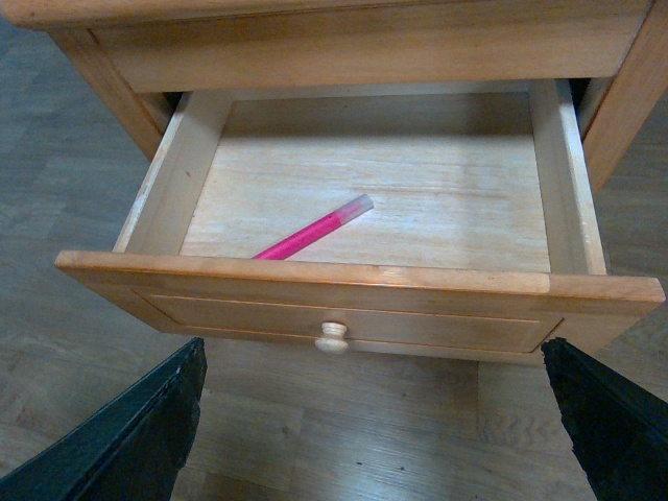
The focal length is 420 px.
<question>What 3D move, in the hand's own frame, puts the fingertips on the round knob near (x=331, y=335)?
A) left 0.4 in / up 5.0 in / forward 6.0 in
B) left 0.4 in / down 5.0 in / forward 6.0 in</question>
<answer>B</answer>
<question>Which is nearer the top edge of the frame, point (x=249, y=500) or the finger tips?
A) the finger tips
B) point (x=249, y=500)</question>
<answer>A</answer>
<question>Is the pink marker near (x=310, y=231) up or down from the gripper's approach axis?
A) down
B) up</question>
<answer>A</answer>
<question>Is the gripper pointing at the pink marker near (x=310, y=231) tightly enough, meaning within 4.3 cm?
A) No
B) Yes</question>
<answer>A</answer>
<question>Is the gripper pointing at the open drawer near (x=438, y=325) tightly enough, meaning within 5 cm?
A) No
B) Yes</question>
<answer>A</answer>
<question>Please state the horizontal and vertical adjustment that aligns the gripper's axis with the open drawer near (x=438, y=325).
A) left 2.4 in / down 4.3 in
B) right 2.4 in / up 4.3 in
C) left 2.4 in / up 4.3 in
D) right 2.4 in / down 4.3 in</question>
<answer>D</answer>
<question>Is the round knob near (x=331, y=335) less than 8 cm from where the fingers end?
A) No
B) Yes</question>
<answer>A</answer>
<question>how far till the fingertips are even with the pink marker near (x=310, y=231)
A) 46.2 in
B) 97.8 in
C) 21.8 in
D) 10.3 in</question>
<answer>D</answer>
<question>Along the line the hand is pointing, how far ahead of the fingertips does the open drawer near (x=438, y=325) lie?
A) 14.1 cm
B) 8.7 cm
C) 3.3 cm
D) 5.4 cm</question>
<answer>A</answer>
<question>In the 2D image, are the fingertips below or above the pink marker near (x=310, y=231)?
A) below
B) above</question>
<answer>A</answer>
